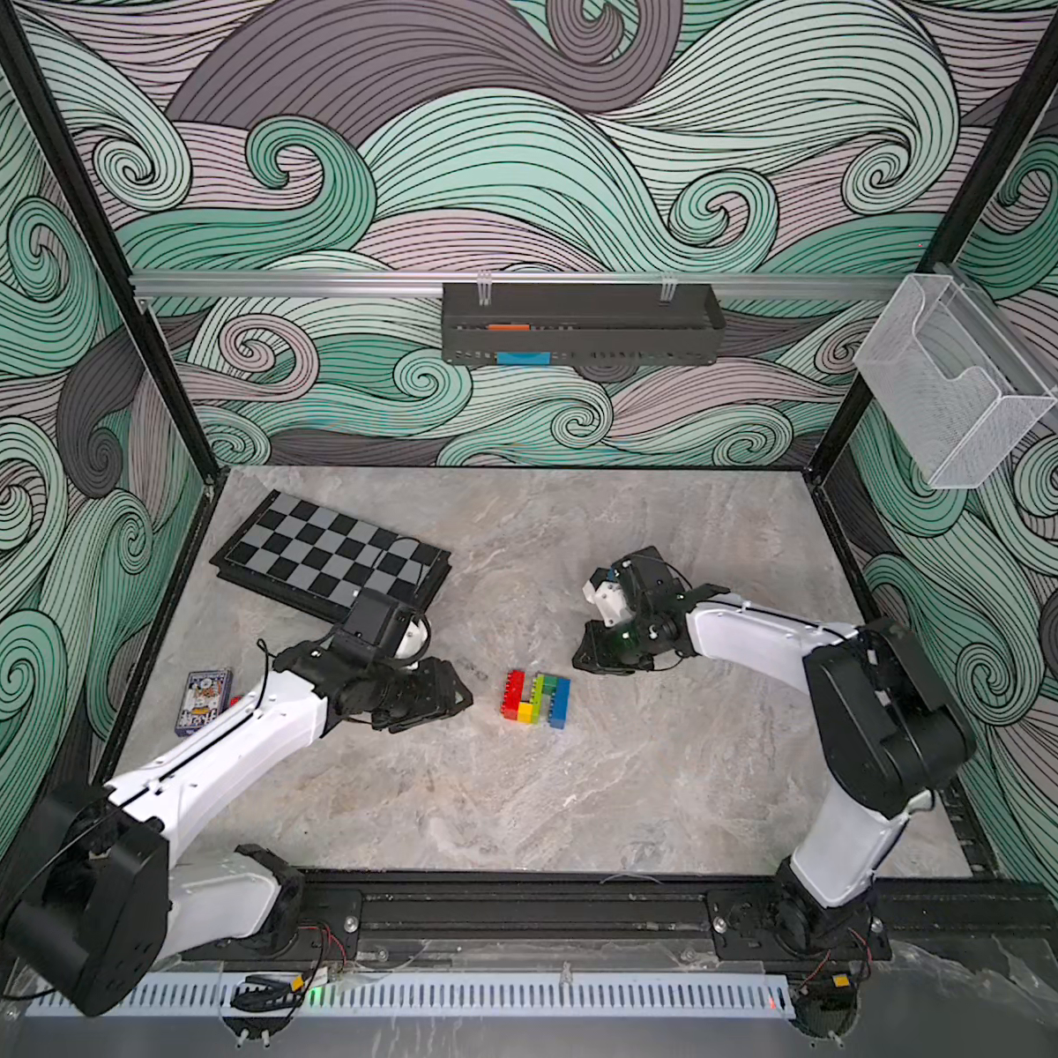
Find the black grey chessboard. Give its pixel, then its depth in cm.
(306, 554), 106.4 cm
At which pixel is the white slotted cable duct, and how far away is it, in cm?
(147, 994), 70.8 cm
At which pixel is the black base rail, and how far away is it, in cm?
(362, 921), 75.2 cm
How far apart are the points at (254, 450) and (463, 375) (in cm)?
44.7
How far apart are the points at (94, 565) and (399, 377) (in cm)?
56.0
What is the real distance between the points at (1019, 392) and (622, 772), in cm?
68.3
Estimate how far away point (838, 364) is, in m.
1.10
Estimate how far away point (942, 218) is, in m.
0.90
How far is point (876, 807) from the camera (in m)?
0.49
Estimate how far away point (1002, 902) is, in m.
0.78
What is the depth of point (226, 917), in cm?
57.4
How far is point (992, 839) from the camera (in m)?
0.85
